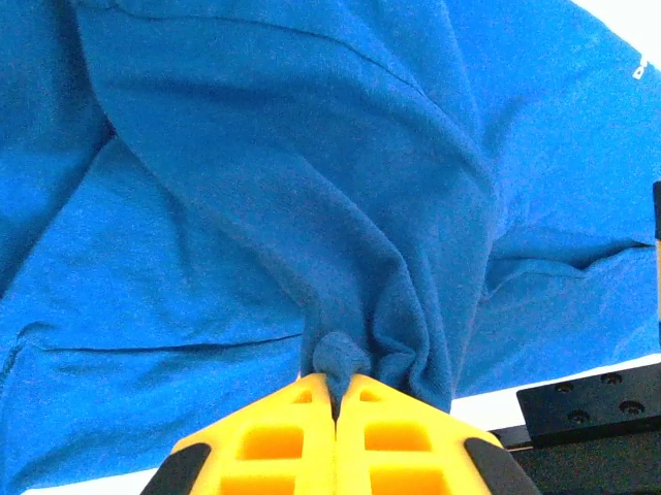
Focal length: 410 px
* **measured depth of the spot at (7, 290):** 5.1 inches.
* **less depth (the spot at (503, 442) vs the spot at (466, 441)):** The spot at (466, 441).
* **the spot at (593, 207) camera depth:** 10.9 inches.
